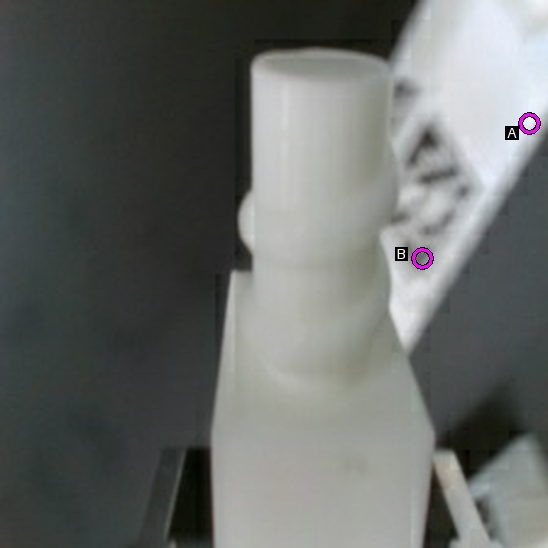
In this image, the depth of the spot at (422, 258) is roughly 0.154 m.
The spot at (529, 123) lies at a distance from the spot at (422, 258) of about 0.046 m.
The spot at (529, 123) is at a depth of 0.141 m.
